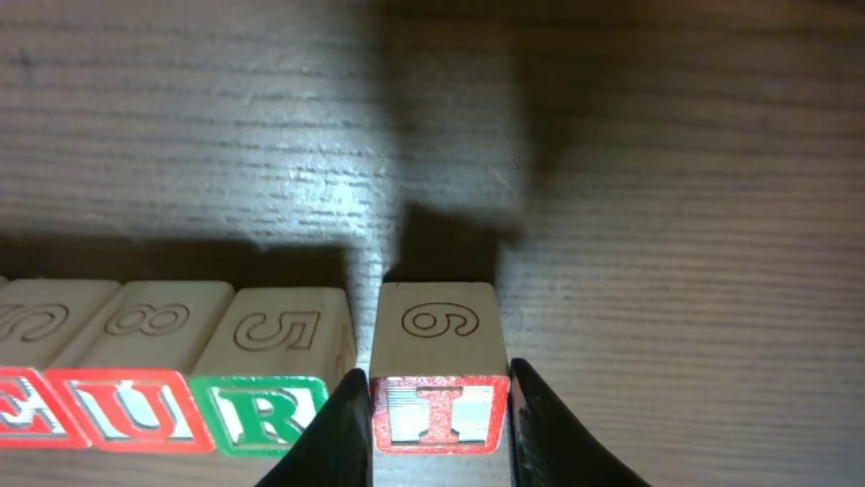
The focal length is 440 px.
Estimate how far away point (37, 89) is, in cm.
9.1
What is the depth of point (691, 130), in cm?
9.3
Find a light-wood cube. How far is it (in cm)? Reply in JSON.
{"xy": [439, 356], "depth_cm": 9.4}
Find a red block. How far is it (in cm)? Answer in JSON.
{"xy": [133, 407], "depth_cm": 9.8}
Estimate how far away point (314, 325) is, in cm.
10.5
